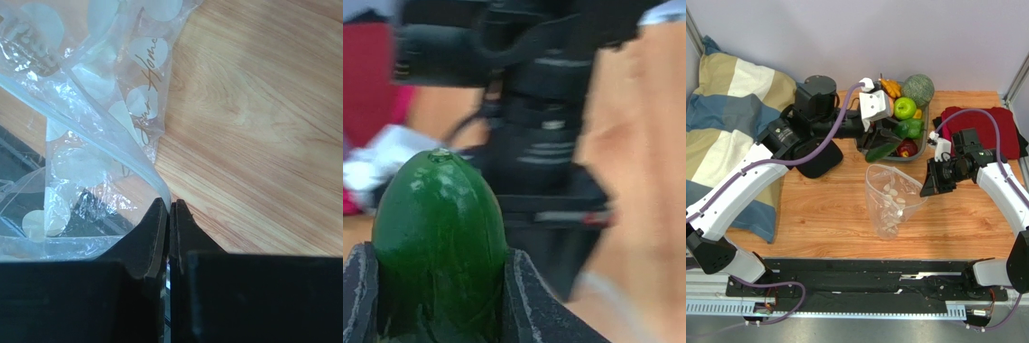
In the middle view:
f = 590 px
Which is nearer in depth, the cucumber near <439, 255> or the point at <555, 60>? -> cucumber near <439, 255>
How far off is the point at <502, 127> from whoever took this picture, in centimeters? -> 35.0
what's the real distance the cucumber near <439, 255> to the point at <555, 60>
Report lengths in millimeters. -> 215
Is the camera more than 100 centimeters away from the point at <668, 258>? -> nope
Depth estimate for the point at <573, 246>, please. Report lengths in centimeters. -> 39.8
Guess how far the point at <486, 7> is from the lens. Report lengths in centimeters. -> 29.2
